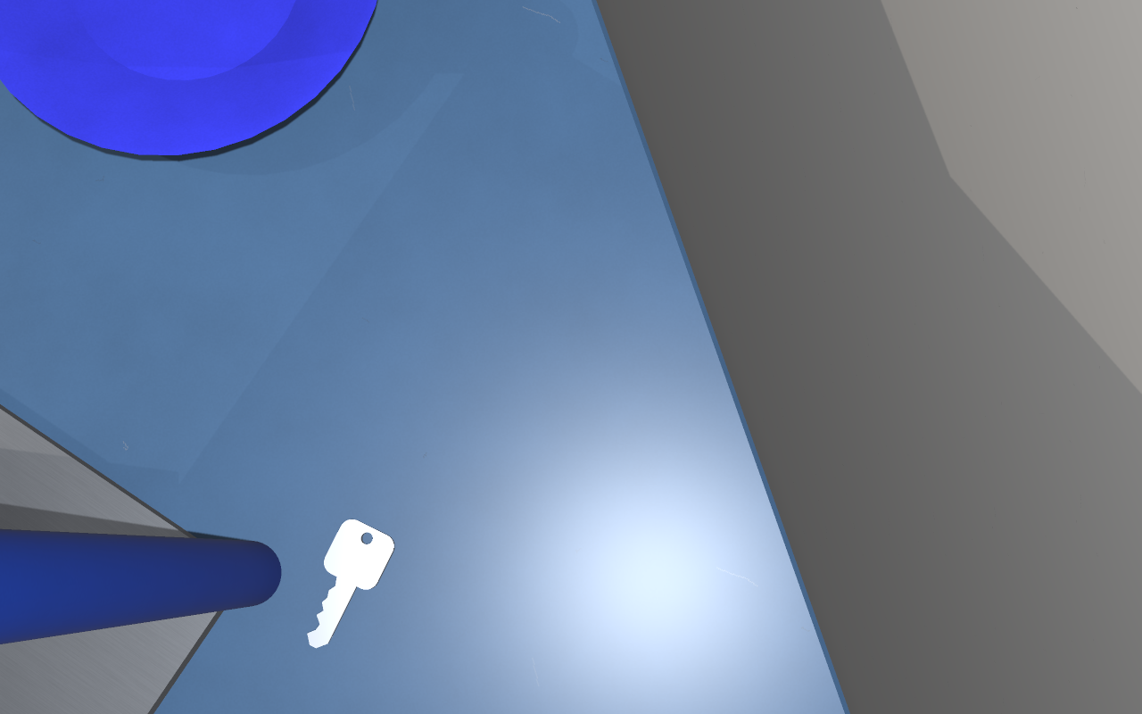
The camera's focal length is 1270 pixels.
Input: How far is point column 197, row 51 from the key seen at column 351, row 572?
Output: 193 mm
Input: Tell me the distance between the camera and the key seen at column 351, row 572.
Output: 425 mm
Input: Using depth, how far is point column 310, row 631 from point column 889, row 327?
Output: 407 mm
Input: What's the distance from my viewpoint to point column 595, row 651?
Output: 423 mm
